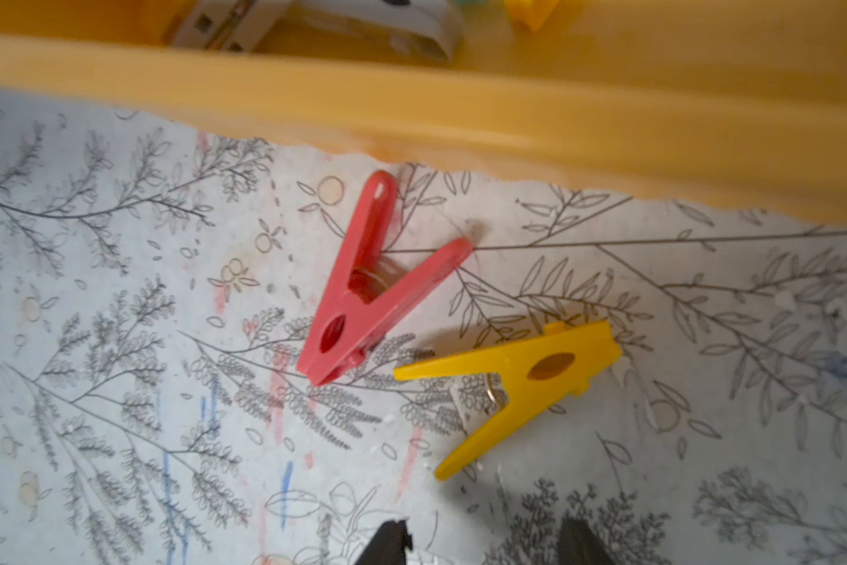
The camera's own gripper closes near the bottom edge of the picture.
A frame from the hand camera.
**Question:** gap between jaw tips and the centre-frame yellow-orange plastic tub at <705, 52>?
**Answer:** about 11.8 cm

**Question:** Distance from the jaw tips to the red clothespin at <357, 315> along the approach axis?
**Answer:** about 2.9 cm

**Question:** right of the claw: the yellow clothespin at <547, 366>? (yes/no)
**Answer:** yes

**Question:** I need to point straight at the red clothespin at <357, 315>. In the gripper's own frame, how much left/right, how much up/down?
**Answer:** left by 3.3 cm, then up by 4.3 cm

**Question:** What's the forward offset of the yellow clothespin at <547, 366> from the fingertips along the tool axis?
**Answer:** about 1.8 cm

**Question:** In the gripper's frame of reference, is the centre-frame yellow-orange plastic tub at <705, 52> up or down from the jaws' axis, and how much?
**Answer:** up by 9.9 cm

